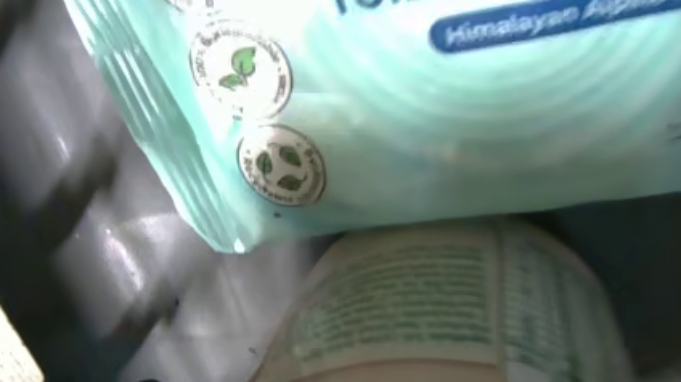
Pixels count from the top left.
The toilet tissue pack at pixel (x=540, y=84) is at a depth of 6.4 cm.
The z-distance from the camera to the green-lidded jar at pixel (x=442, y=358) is 5.7 cm.
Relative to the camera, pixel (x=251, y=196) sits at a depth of 9.0 cm.
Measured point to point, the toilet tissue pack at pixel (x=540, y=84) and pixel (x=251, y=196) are 4.9 cm apart.
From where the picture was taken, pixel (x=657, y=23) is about 5.7 cm away.
